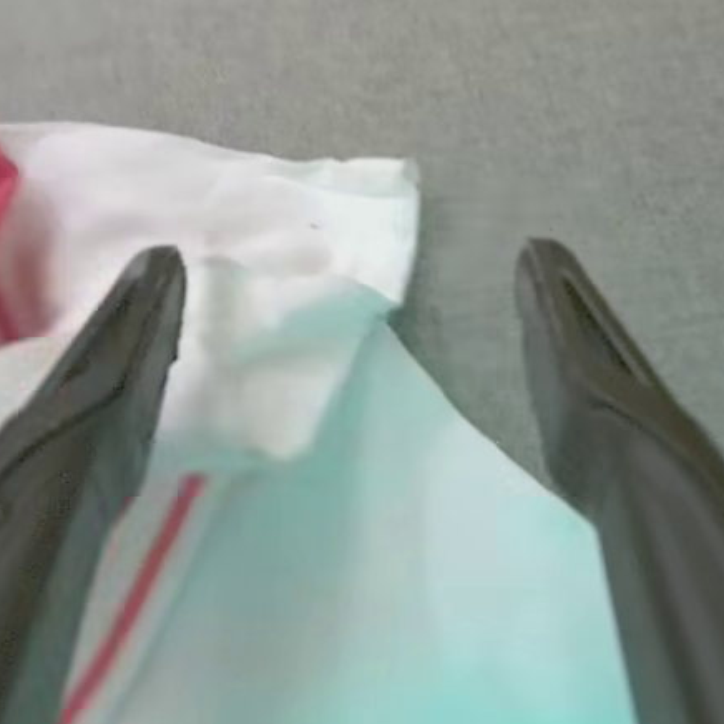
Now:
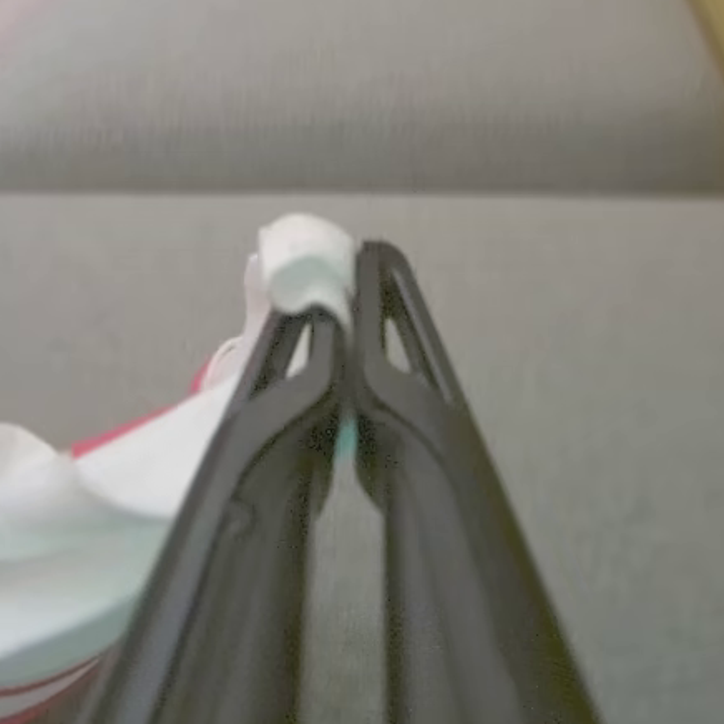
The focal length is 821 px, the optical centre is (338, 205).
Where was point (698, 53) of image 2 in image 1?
out of view
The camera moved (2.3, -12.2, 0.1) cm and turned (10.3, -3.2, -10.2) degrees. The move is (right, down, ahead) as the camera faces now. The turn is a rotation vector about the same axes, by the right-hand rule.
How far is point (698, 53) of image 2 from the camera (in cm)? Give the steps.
Match in image 1: out of view, so can't triangulate
Estimated depth ≈ 56.8 cm
